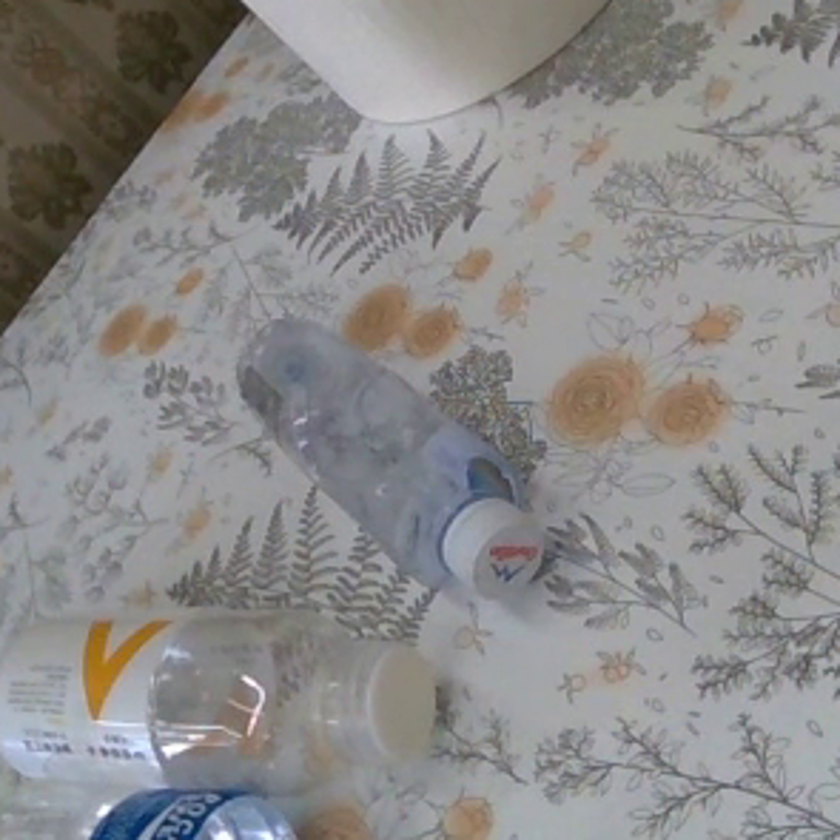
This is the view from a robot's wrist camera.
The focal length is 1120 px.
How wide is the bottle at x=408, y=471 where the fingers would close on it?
Something like 0.055 m.
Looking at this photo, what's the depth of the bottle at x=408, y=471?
The bottle at x=408, y=471 sits about 0.428 m away.
